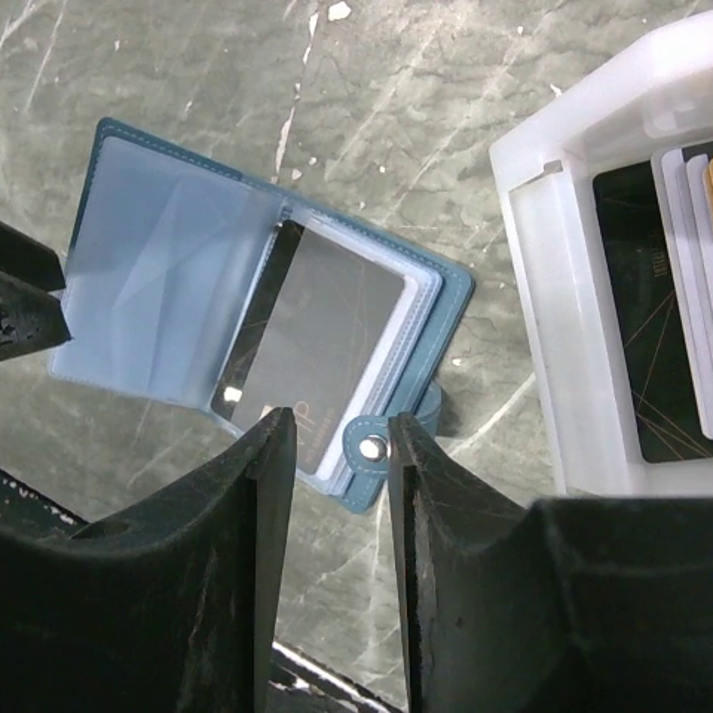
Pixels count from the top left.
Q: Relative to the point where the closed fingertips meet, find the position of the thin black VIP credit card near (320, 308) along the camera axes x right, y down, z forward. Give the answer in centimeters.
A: (-1.3, -3.3, 7.0)
